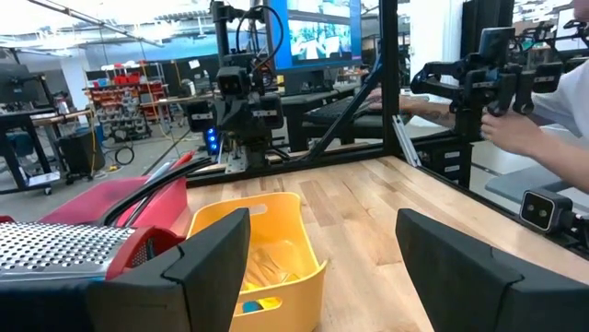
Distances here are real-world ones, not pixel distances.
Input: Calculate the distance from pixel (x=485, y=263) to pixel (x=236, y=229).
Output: 6.4 centimeters.
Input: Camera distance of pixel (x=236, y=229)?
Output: 8.8 centimeters.
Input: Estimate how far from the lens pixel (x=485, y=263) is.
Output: 6.6 centimeters.
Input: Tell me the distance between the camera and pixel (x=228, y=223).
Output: 9.0 centimeters.
